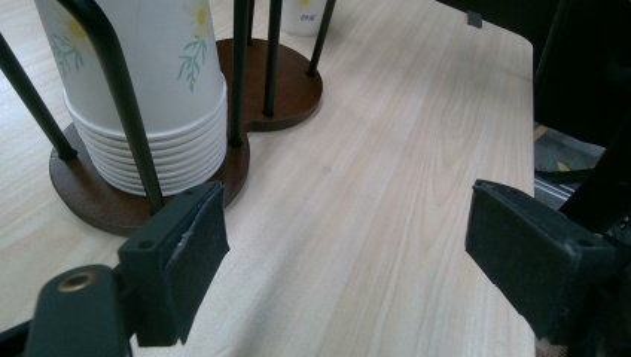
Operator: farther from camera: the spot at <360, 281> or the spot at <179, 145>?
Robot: The spot at <360, 281>.
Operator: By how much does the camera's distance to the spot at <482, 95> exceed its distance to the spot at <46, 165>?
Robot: ~14.4 centimetres.
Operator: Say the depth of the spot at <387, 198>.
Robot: ~21.9 centimetres.
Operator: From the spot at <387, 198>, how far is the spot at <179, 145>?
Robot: ~13.5 centimetres.
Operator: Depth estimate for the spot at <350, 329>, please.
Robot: ~16.1 centimetres.
